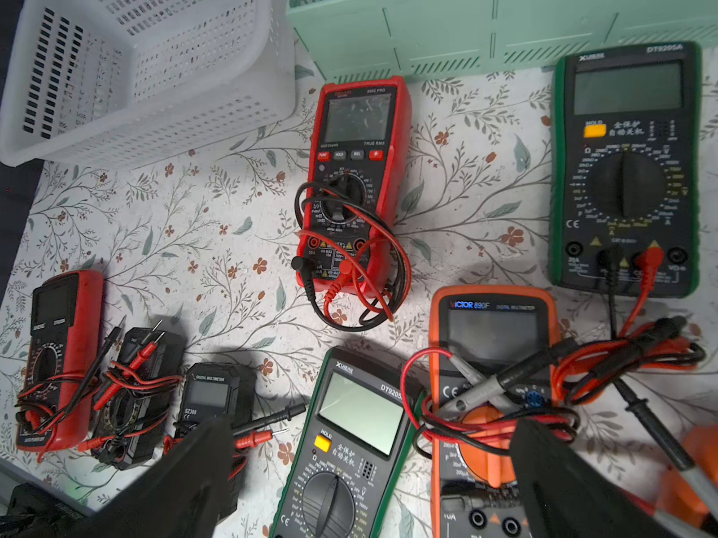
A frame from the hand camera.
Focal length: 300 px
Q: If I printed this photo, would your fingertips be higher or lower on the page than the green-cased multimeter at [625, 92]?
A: Lower.
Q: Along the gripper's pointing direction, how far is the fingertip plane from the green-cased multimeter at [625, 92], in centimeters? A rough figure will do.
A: 19 cm.
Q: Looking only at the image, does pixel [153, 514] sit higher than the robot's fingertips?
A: No.
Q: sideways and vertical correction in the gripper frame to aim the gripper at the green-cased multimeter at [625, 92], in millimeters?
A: Right by 184 mm and up by 94 mm.
